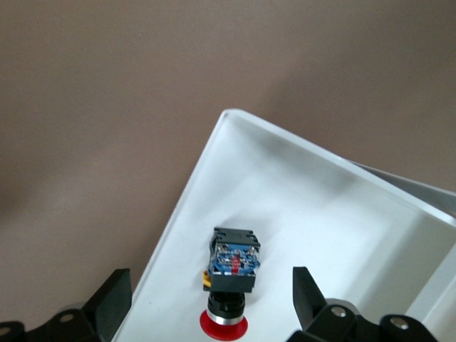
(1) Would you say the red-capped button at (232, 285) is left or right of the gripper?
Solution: Hmm, right.
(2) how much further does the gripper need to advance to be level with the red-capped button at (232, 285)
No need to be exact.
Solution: 3 centimetres along the approach axis.
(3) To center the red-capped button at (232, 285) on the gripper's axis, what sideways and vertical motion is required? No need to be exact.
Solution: The gripper should go 1 centimetre right and 3 centimetres down.
